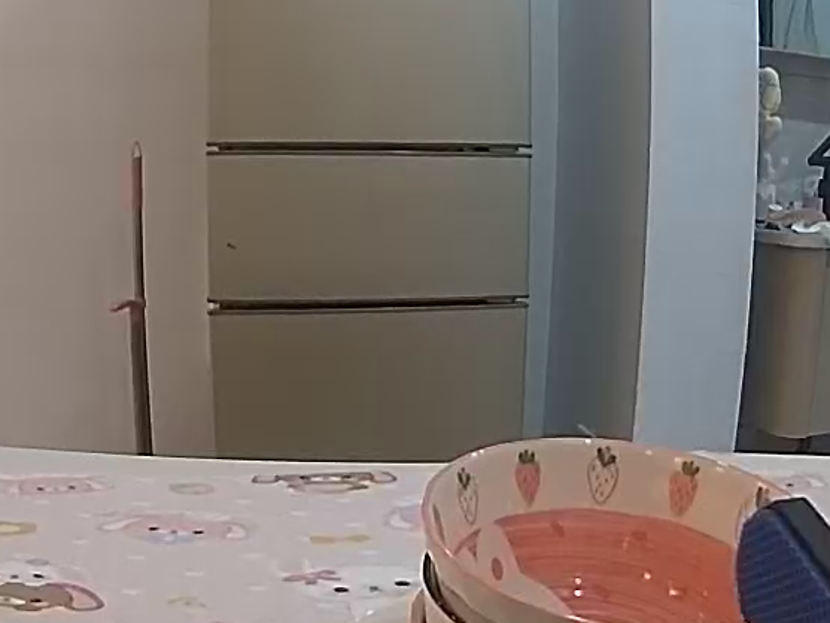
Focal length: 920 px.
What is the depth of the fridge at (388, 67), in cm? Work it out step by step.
Real size ≈ 50.3 cm
Edge pixels: (210, 67), (529, 67)
Size in pixels = 529 - 210 = 319 px
Distance = focal length * real size / size in pixels = 920 * 50.3 / 319 = 145.1 cm
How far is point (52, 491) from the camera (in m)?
0.56
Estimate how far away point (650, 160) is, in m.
1.56
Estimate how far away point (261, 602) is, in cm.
42.1
